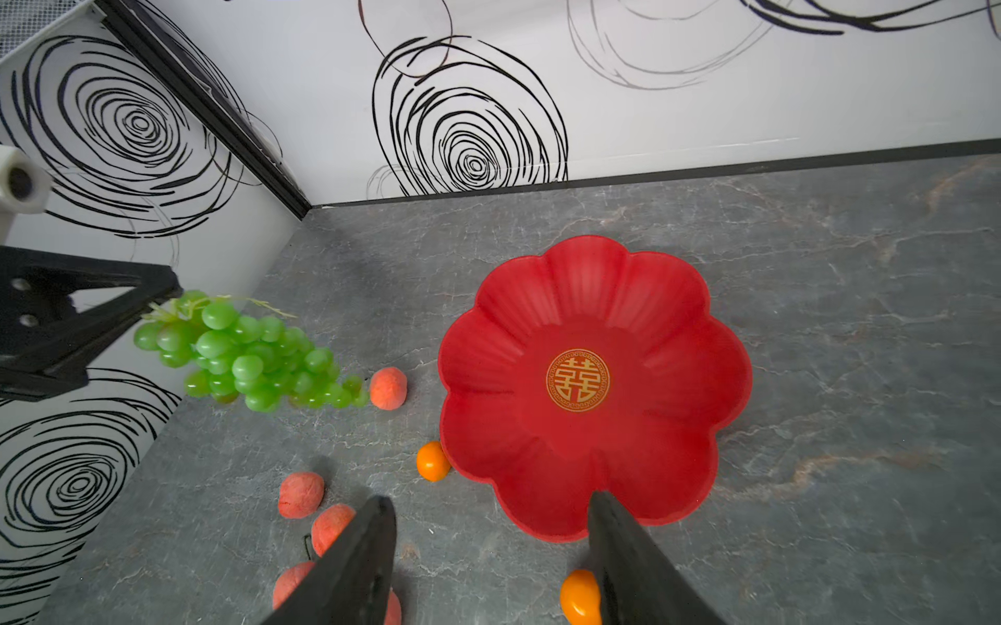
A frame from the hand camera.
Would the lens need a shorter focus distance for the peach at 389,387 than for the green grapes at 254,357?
no
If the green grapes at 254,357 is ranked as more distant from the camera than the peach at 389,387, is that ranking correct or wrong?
wrong
